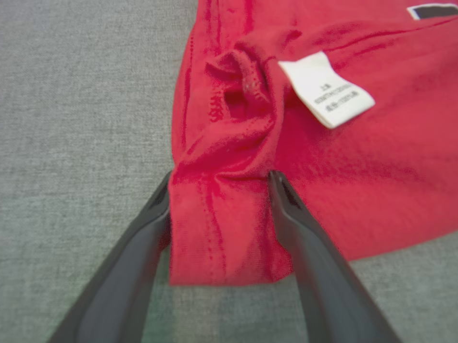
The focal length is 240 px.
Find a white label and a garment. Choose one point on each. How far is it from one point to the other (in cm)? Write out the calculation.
White label: pixel (335, 99), depth ≈ 8.7 cm
Garment: pixel (403, 176), depth ≈ 9.1 cm
Gap in the image plane ≈ 4.1 cm
Depth gap = 9.1 - 8.7 = 0.4 cm
Total distance = √(gap in the image plane² + depth gap²) = √(4.1² + 0.4²) = 4.1 cm
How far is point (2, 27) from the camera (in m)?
0.142
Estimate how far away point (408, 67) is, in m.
0.104
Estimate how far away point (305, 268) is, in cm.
6.8
